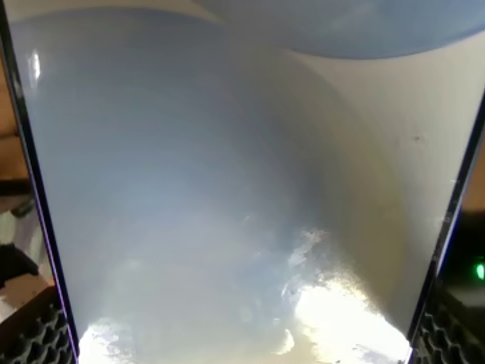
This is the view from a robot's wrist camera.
### Sideways, where's the phone compared to the fingertips? Roughly is fine.
5 mm right.

### To aim straight at the phone, how far up or down in the end effector's frame should the gripper travel? Roughly is fine.
57 mm up.

